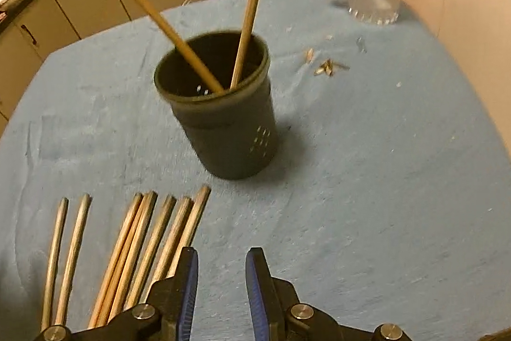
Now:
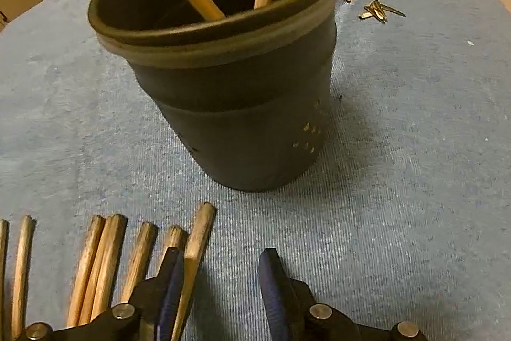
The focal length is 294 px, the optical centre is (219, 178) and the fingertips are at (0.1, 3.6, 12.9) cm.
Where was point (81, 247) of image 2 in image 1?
[125, 212]
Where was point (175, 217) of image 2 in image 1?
[187, 193]
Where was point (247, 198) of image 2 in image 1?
[228, 183]
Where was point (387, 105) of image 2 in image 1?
[320, 131]
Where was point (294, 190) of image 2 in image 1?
[256, 179]
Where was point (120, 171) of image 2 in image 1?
[154, 167]
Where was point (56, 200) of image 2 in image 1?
[107, 185]
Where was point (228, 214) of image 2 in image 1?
[217, 192]
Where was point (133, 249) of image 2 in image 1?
[159, 211]
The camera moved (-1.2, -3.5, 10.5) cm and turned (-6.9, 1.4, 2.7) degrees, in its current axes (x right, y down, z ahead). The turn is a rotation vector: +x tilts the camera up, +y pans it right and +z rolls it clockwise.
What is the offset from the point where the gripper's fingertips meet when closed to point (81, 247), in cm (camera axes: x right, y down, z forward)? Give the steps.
Match in image 1: (125, 212)
Lens distortion: large, but it has little effect on this depth
Corrected for the turn = (125, 212) rotated by (6.9, -1.4, -2.7) degrees = (119, 181)
Shift in y = 181 − 247 = -66 px
Pixels from centre = 181 − 178 = 3 px
Depth = (focal length × move down − pixels from centre × move ahead) / shift = (294 × (-3.5) − 3 × 10.5) / (-66) = (-1029 − 31.5) / (-66) = -1060.5 / (-66) = 16.1 cm
Right of the camera ≈ -8.3 cm
Down from the camera ≈ 4.2 cm
From the fingertips = (right, down, depth) − fingertips = (-8.3, 4.2, 16.1) − (0.1, 3.6, 12.9) = (-8.4, 0.6, 3.2) cm
If I closed now, would that point be between the fingertips? no
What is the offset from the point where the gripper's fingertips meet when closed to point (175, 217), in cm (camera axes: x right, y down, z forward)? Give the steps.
Match in image 1: (187, 193)
Lens distortion: small
Corrected for the turn = (187, 193) rotated by (6.9, -1.4, -2.7) degrees = (180, 159)
Shift in y = 159 − 217 = -58 px
Pixels from centre = 159 − 178 = -19 px
Depth = (focal length × move down − pixels from centre × move ahead) / shift = (294 × (-3.5) − (-19) × 10.5) / (-58) = (-1029 − (-199.5)) / (-58) = -829.5 / (-58) = 14.3 cm
Right of the camera = (x − centre x) × depth / focal length = (175 − 219) × 14.3 / 294 = -2.1 cm
Down from the camera = (y − centre y) × depth / focal length = (217 − 178) × 14.3 / 294 = 1.9 cm
From the fingertips = (right, down, depth) − fingertips = (-2.1, 1.9, 14.3) − (0.1, 3.6, 12.9) = (-2.2, -1.7, 1.4) cm
If I closed now, would that point be between the fingertips? no
